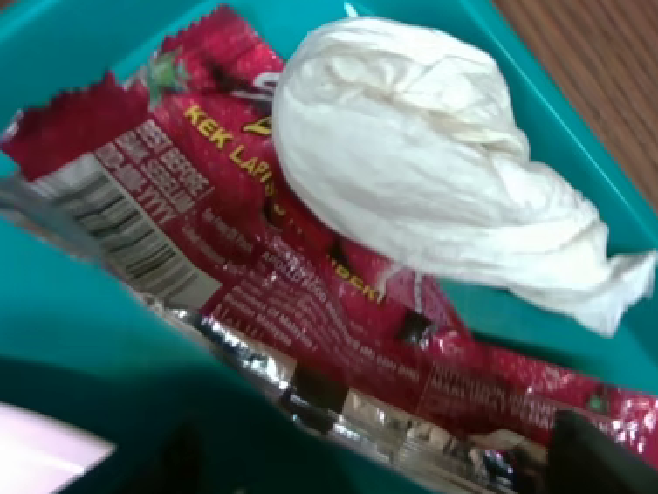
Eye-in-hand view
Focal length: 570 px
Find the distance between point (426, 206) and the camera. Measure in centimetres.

10.1 centimetres.

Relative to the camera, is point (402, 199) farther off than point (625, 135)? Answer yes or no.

No.

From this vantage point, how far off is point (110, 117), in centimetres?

10.6 centimetres.

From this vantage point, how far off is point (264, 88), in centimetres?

11.9 centimetres.

